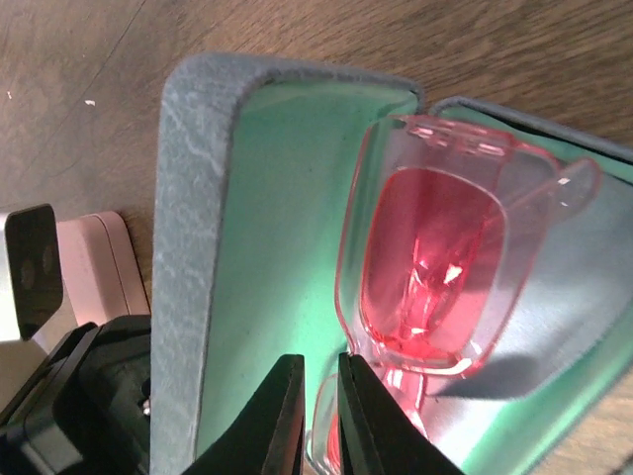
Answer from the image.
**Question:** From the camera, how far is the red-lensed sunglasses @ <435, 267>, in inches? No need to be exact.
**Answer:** In this image, the depth of the red-lensed sunglasses @ <435, 267> is roughly 4 inches.

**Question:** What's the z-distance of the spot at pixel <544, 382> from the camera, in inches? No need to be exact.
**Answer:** The distance between the camera and the spot at pixel <544, 382> comes out to 4 inches.

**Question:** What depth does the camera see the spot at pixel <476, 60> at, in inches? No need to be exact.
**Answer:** Relative to the camera, the spot at pixel <476, 60> sits at a depth of 4 inches.

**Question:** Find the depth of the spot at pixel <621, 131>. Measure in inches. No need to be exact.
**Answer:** The spot at pixel <621, 131> lies at roughly 3 inches from the camera.

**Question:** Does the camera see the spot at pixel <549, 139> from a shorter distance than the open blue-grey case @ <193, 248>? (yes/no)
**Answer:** No.

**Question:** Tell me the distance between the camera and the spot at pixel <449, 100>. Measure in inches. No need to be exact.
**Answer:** In camera coordinates, the spot at pixel <449, 100> has a depth of 4 inches.

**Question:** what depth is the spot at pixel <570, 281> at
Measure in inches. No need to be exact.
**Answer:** The distance from the camera to the spot at pixel <570, 281> is 4 inches.

